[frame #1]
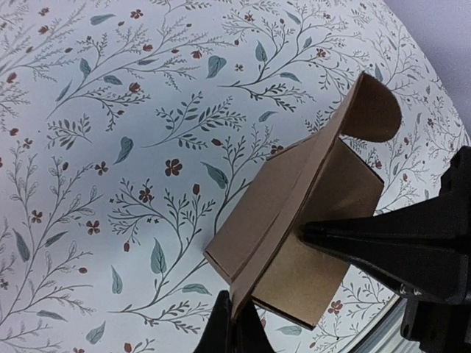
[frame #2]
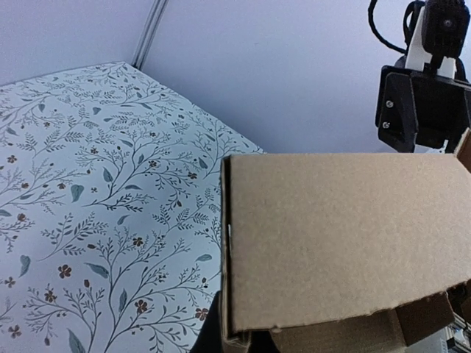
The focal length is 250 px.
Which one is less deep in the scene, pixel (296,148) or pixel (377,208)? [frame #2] Pixel (377,208).
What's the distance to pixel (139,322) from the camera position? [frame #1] Approximately 191 mm.
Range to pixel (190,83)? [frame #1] Approximately 247 mm.
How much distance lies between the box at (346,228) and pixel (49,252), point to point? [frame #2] Approximately 306 mm.
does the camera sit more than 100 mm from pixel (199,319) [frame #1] Yes.
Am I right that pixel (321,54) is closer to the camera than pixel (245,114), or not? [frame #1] No.
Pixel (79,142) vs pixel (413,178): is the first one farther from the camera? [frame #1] No.
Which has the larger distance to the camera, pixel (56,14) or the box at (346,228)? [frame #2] Pixel (56,14).
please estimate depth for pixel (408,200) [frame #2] Approximately 64 mm.
